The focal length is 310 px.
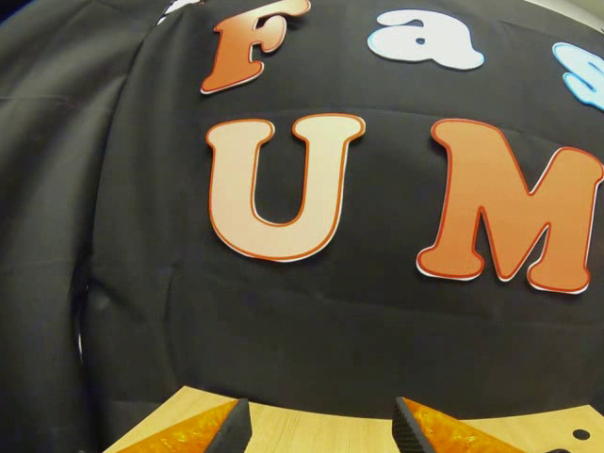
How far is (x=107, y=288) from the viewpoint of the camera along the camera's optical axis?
573 mm

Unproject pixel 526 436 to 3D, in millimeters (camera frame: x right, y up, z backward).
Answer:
(468, -470, -340)

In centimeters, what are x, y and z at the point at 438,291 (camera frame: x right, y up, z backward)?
(24.8, -12.8, -49.4)

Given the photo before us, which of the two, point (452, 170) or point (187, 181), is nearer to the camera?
point (452, 170)

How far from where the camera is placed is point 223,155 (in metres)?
0.635

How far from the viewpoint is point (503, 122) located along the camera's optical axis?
1.476 ft

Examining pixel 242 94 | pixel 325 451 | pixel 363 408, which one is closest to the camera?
pixel 325 451

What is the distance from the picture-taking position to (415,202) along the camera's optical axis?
0.505m

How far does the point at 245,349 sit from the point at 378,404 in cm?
33.5

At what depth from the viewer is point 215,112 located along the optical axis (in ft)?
2.163

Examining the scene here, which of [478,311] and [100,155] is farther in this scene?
[100,155]

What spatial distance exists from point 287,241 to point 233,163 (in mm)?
228

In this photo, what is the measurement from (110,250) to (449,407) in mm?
855

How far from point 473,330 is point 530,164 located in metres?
0.378

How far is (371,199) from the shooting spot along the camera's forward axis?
531 mm

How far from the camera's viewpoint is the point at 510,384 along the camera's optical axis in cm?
43.6

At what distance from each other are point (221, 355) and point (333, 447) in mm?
362

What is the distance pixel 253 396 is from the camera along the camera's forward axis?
0.623m

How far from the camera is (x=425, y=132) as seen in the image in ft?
1.634

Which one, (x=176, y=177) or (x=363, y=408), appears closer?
(x=363, y=408)

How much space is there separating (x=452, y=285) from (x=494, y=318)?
0.385 feet

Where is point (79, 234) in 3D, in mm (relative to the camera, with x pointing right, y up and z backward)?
(-477, 4, -521)

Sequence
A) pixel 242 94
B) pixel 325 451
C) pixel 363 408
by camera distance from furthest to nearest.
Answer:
pixel 242 94
pixel 363 408
pixel 325 451
